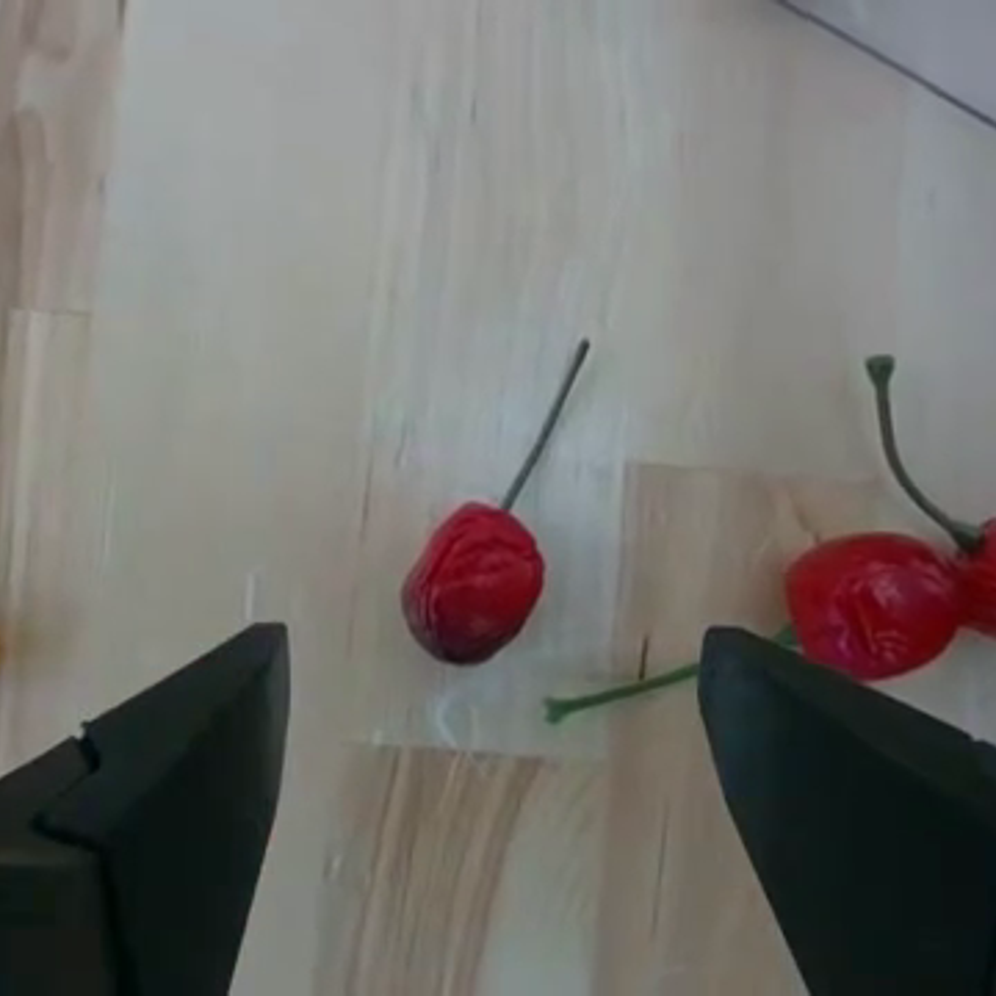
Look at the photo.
How far ahead of your fingertips is the single red cherry at (x=474, y=579), counting only the way the gripper faces? (in cm) A rough figure will do.

2 centimeters

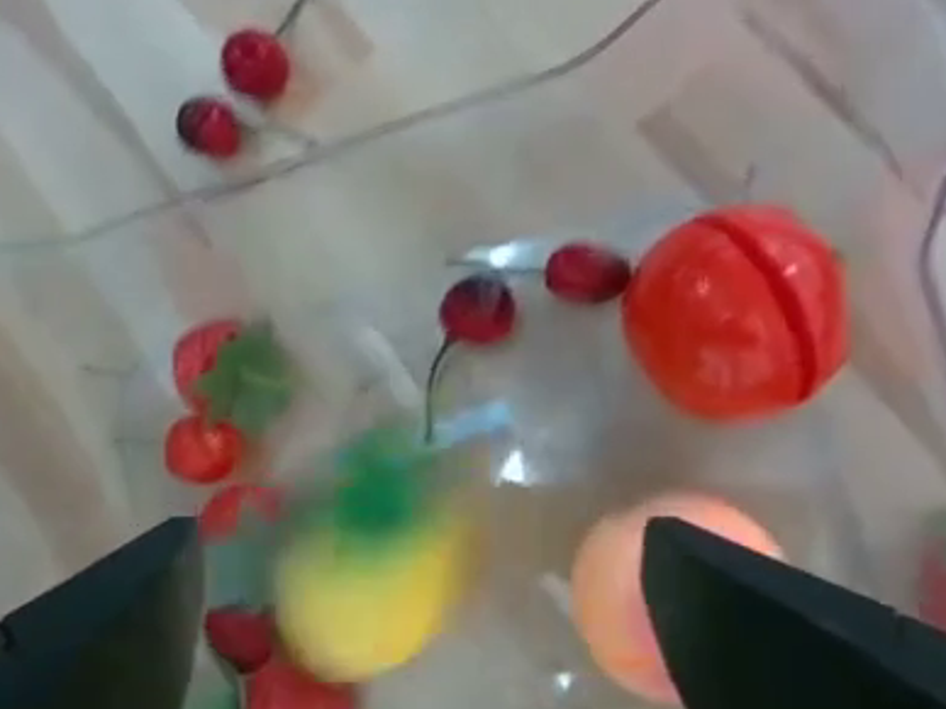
How far ahead of your fingertips is the pale peach at (x=618, y=590), counting only the way the gripper faces? (in cm) A rough figure will do.

7 centimeters

